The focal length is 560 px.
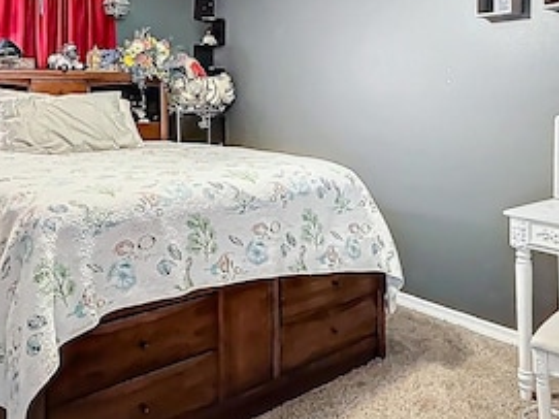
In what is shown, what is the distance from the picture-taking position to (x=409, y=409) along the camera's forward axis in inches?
98.4

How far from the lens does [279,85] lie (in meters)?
4.36

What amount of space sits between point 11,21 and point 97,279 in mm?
2794

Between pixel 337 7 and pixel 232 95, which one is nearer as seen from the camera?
pixel 337 7

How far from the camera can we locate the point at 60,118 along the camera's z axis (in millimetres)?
3279

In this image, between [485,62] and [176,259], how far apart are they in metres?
1.99

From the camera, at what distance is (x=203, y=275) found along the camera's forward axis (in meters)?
2.15

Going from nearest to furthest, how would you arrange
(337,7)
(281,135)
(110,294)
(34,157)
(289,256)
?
(110,294)
(289,256)
(34,157)
(337,7)
(281,135)

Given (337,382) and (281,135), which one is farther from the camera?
(281,135)

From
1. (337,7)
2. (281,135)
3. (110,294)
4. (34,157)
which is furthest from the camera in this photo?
(281,135)

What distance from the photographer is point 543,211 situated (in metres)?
2.45

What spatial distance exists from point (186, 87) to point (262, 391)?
273 centimetres

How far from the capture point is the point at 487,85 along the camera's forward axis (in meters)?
2.96

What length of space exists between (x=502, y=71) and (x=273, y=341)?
1.81 meters

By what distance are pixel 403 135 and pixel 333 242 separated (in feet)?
4.08

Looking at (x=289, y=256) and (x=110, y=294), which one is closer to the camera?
(x=110, y=294)

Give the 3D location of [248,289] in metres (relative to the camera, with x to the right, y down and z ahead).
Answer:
(-0.12, 0.29, 2.33)

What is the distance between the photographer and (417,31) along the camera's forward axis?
3.25 meters

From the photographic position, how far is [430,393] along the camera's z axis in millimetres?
2623

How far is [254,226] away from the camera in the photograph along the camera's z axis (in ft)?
7.50

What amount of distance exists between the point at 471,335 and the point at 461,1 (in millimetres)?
1840

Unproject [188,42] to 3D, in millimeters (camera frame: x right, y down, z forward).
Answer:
(-812, -1506, 4752)

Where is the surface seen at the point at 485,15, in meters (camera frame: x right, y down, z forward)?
(1.10, -1.04, 2.81)
